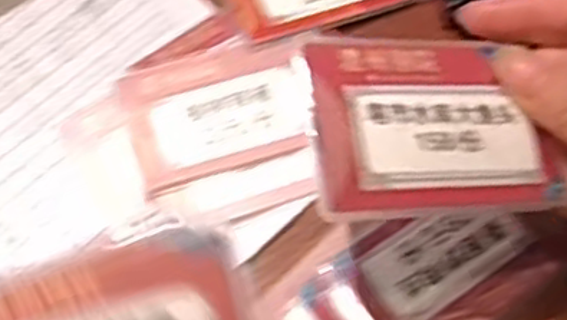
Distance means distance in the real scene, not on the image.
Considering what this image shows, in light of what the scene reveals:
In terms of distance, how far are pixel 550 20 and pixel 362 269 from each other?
117 millimetres

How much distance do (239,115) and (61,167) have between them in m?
0.077

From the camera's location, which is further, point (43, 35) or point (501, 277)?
point (43, 35)

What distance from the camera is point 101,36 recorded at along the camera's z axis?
1.290ft

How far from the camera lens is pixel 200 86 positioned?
1.236 ft

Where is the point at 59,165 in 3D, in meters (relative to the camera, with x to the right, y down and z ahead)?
(-0.093, 0.002, 0.369)

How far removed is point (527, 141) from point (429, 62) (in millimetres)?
41

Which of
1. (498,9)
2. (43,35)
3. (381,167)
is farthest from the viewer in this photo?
(43,35)

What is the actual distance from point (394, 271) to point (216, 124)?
3.69 inches

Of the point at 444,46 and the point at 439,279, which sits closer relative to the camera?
the point at 444,46

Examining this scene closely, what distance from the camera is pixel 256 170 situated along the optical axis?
0.366m

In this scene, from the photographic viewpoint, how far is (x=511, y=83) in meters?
0.294

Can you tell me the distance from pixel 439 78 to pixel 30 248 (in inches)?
6.92

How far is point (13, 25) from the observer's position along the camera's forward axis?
394 millimetres

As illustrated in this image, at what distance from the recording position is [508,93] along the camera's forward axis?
11.58 inches

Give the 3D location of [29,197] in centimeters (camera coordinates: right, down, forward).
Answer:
(-10.4, 1.5, 36.3)

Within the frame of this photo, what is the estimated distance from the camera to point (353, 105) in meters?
0.274

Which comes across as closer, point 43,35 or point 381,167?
point 381,167

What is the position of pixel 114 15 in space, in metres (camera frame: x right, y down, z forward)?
(-0.076, -0.065, 0.398)

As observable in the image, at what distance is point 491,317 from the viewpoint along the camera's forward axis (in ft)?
1.143

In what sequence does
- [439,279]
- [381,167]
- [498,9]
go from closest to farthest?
[381,167]
[498,9]
[439,279]

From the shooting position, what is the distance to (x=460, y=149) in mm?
281

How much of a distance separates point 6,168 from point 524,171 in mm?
207
